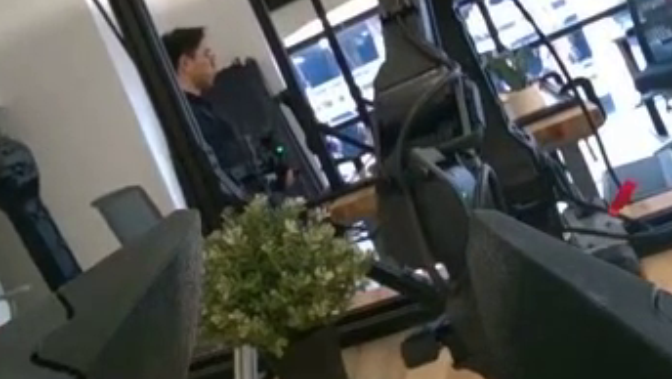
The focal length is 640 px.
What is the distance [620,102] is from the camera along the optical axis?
13.761 ft

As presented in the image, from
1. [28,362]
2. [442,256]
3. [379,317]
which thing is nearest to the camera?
[28,362]

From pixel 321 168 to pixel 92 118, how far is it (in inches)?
90.30

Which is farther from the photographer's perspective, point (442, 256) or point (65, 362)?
point (442, 256)

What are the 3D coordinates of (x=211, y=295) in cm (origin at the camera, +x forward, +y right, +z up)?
(63.9, -12.4, -10.5)

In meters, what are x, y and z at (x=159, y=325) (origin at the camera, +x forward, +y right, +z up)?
(0.077, -0.021, -0.016)

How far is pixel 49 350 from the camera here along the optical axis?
0.060m

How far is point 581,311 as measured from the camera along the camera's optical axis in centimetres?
7.9

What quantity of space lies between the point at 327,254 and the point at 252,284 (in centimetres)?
7.9

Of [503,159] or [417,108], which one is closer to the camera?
[417,108]

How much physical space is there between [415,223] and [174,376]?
343 millimetres

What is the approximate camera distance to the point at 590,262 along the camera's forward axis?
8.9cm

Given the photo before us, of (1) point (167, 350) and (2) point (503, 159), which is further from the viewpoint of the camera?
(2) point (503, 159)

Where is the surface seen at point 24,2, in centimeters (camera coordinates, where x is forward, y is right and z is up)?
(394.1, -204.7, 122.1)

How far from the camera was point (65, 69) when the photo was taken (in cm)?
393.3

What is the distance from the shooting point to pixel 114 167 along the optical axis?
391.5cm

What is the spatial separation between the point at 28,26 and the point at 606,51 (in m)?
3.783

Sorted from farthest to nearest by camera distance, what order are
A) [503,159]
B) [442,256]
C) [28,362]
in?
[503,159] > [442,256] > [28,362]

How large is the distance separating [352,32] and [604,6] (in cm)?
163.9

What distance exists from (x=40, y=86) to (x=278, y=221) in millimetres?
3874

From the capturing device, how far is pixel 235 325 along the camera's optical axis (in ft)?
2.063

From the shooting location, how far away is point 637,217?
30.78 inches

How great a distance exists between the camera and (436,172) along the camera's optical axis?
40.9cm
